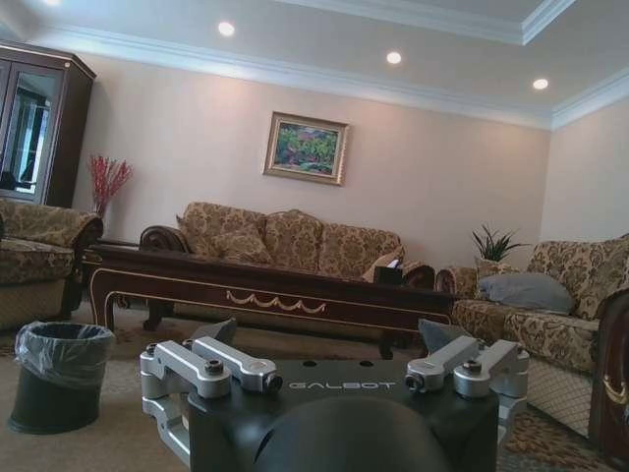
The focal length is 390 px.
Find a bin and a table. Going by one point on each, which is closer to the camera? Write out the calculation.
Bin: at (58, 377), depth ~ 105.8 cm
Table: at (266, 284), depth ~ 177.1 cm
Depths: 105.8 < 177.1
Closer: bin
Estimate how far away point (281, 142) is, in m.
3.923
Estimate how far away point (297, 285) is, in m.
1.778
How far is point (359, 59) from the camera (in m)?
3.681
